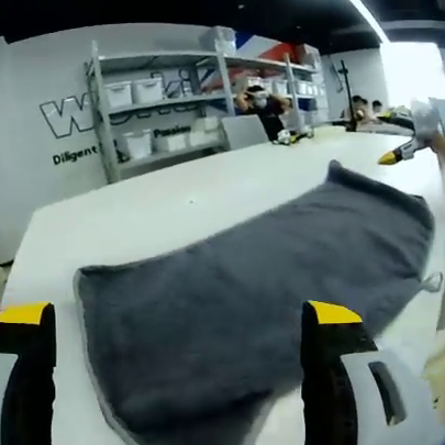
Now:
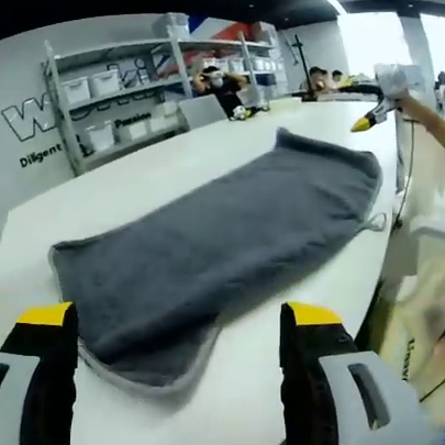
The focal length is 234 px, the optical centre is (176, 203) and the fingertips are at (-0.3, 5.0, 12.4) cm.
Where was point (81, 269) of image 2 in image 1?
[111, 303]
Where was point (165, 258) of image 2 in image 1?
[212, 305]
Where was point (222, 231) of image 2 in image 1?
[276, 279]
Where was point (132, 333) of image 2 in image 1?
[170, 400]
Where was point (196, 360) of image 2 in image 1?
[244, 441]
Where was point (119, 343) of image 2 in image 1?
[153, 410]
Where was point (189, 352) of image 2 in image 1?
[237, 428]
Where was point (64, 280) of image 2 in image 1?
[88, 313]
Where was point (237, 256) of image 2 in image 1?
[293, 313]
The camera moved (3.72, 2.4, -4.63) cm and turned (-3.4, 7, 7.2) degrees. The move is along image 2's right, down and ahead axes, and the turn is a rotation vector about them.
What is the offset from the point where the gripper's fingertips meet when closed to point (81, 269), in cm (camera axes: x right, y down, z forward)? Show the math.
Same point in image 1: (111, 303)
Lens distortion: too large to triangulate
Depth by eye ~ 31.0 cm
Right of the camera ~ -13.7 cm
Down from the camera ~ 9.6 cm
From the fingertips = (right, down, depth) - fingertips = (-13.7, 9.6, 31.0) - (-0.3, 5.0, 12.4) = (-13.4, 4.6, 18.6) cm
Between the fingers? no
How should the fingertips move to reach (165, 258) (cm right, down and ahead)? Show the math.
Same point in image 1: (212, 305)
Lens distortion: too large to triangulate
Depth by eye ~ 28.8 cm
Right of the camera = (x - centre x) * depth / focal length = (165 - 176) * 28.8 / 234 = -1.4 cm
Down from the camera = (y - centre y) * depth / focal length = (258 - 203) * 28.8 / 234 = 6.8 cm
From the fingertips = (right, down, depth) - fingertips = (-1.4, 6.8, 28.8) - (-0.3, 5.0, 12.4) = (-1.1, 1.8, 16.4) cm
Between the fingers? no
